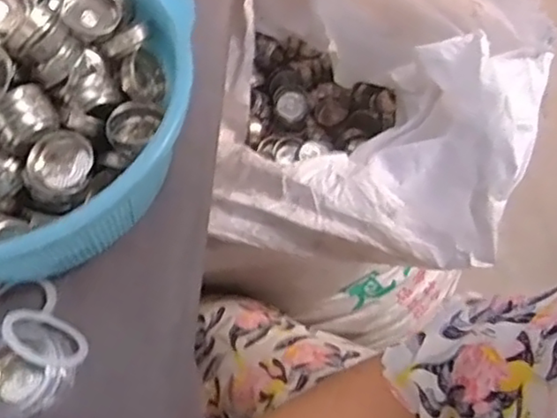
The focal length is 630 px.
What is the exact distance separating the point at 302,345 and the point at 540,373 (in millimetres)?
329

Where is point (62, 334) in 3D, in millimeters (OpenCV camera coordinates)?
(-157, 91, 464)

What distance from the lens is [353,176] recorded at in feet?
1.97

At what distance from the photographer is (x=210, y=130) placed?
0.56 m

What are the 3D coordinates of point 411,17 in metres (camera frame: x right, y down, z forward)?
(0.147, -0.211, 0.678)

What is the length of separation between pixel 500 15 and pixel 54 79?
0.47m

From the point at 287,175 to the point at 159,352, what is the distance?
216 millimetres

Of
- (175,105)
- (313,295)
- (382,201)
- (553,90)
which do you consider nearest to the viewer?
(175,105)

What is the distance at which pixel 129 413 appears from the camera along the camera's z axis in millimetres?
458

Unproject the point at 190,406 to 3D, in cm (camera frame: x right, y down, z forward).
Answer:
(-6.3, 14.2, 46.0)

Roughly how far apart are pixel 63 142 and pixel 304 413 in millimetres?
255

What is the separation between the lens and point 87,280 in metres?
0.48

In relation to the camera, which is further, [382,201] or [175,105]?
[382,201]

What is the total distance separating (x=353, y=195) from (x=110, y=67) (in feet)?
0.80

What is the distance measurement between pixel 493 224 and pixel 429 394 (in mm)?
253

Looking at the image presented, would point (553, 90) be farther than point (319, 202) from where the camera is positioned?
Yes

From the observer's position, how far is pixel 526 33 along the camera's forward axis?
2.149 feet

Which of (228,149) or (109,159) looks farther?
(228,149)

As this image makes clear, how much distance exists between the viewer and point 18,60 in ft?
1.49

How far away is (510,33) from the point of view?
26.52 inches

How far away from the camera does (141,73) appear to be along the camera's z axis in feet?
1.65

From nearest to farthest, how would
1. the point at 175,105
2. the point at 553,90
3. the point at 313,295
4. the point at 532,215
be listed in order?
the point at 175,105
the point at 313,295
the point at 532,215
the point at 553,90

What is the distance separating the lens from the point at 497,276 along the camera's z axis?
121.9 cm
